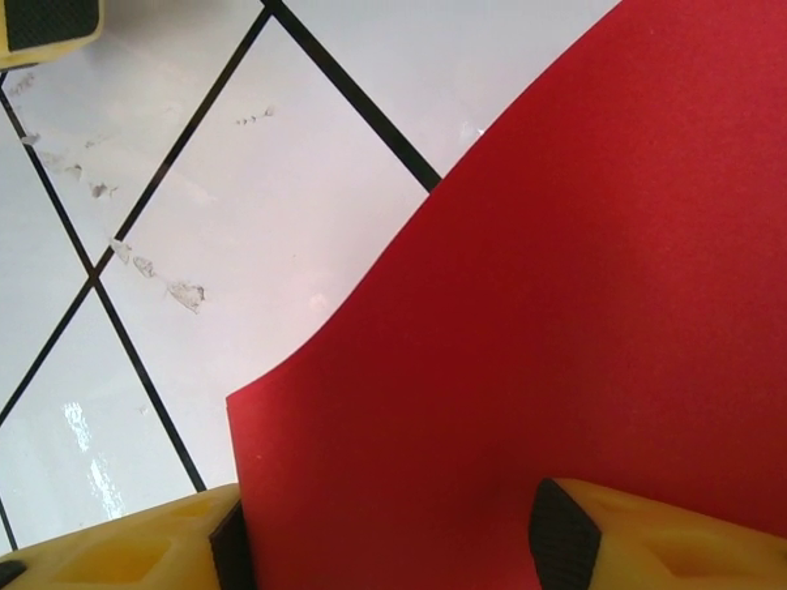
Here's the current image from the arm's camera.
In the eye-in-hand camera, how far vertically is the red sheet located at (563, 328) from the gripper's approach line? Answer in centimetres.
Up 3.0 cm
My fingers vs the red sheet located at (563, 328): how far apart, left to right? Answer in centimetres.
Right 2.8 cm
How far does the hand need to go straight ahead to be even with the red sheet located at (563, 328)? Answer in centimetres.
1.3 cm
